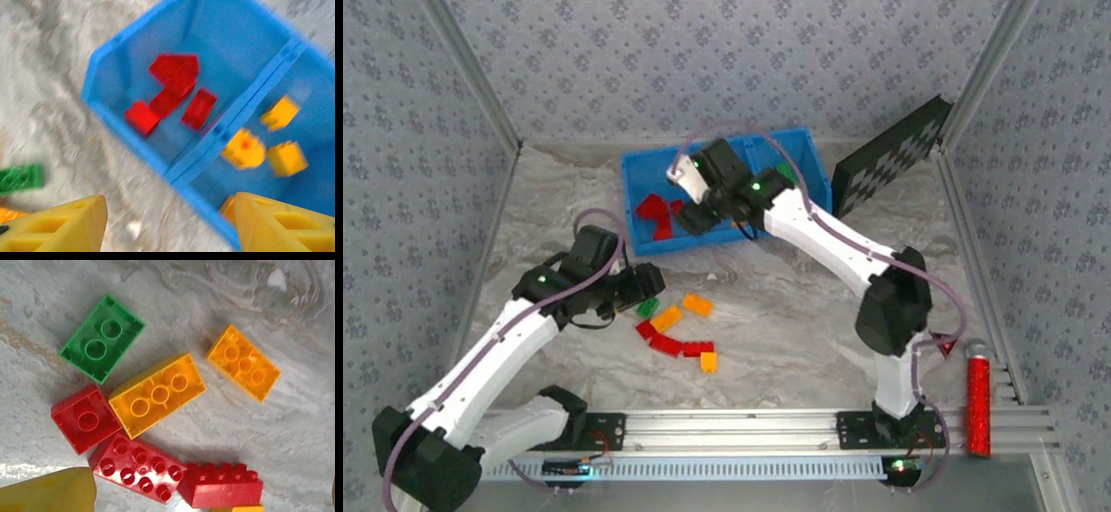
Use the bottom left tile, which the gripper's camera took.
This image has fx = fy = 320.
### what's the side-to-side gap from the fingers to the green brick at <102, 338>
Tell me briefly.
For the green brick at <102, 338>: 7.0 cm to the left.

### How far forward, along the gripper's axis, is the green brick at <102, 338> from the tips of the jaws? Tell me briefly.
It's 12.0 cm.

